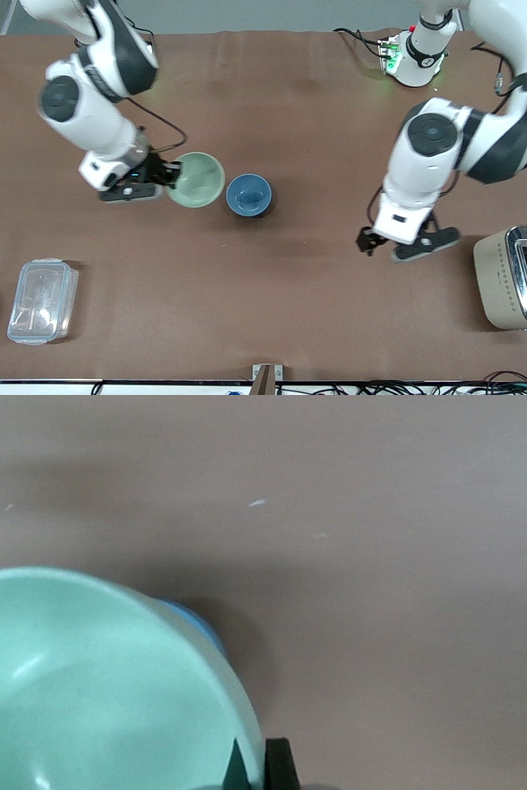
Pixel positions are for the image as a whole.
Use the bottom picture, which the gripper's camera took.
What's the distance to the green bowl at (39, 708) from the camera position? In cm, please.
Depth: 17.8 centimetres.
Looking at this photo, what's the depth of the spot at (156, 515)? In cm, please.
It's roughly 42.9 centimetres from the lens.
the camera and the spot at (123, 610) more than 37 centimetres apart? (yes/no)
No
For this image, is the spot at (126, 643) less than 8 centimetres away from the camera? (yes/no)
No
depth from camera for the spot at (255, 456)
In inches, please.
Roughly 15.7 inches from the viewpoint.
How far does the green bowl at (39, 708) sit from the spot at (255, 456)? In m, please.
Somewhere around 0.276 metres.
